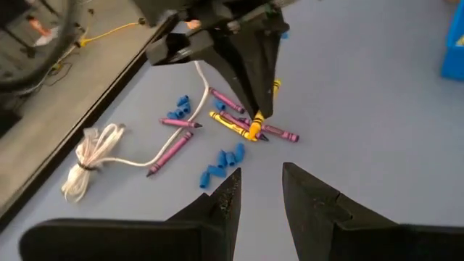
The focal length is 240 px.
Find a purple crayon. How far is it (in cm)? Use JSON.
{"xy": [179, 144], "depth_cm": 35.0}
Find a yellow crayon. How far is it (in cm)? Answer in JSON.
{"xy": [241, 130], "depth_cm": 33.0}
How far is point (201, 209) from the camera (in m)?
0.06
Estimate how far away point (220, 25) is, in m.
0.19
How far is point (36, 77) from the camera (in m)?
2.47
